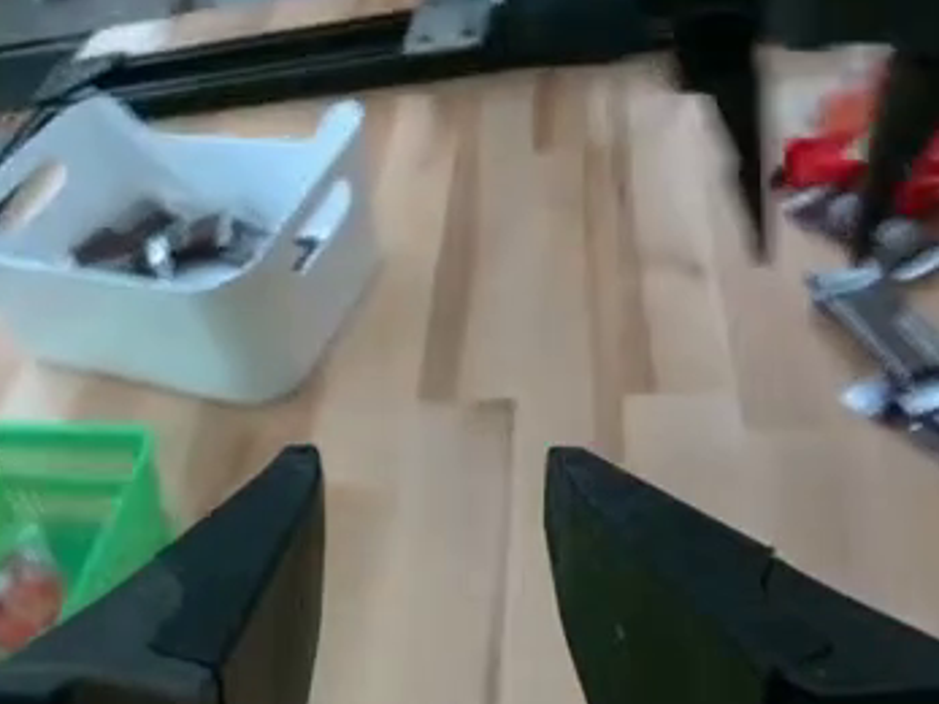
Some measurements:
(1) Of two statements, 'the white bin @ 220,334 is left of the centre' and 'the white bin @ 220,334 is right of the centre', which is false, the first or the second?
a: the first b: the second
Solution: b
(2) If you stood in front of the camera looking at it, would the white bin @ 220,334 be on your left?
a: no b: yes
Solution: a
